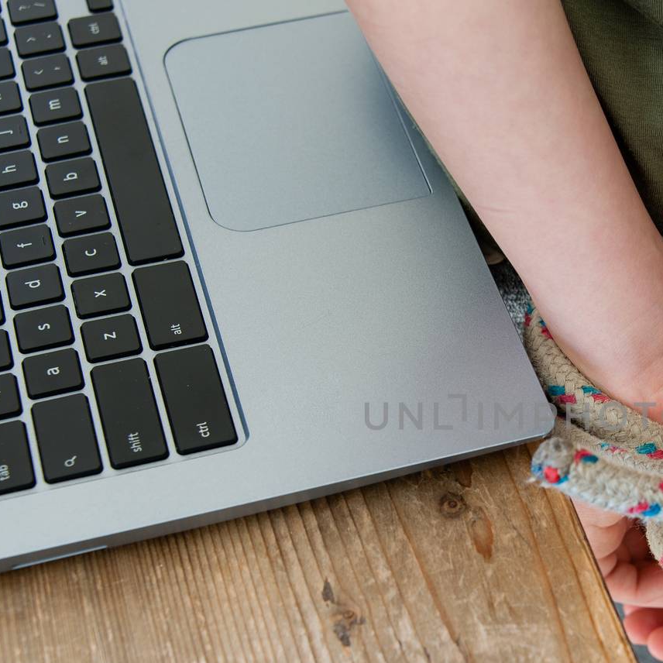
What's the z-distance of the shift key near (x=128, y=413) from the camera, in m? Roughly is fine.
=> around 0.52 metres
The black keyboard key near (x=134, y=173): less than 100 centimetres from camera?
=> yes
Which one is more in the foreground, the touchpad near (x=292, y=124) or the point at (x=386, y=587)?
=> the point at (x=386, y=587)
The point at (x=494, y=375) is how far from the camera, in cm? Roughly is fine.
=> around 54 centimetres
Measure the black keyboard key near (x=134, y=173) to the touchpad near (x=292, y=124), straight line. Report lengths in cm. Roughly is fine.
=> around 7 centimetres
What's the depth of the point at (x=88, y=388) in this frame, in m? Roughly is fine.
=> around 0.53 metres
